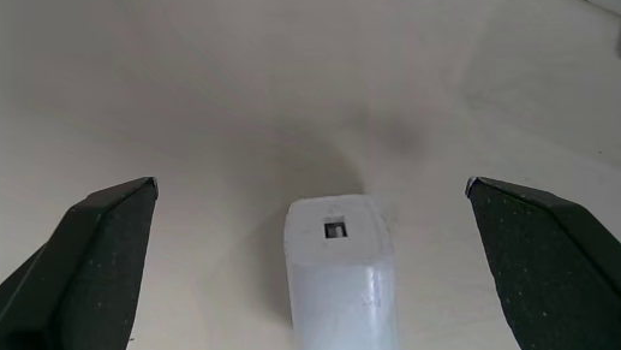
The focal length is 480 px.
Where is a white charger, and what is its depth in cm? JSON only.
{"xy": [339, 251], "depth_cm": 10.3}
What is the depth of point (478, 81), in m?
0.113
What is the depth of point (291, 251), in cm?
10.5
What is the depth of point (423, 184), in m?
0.122
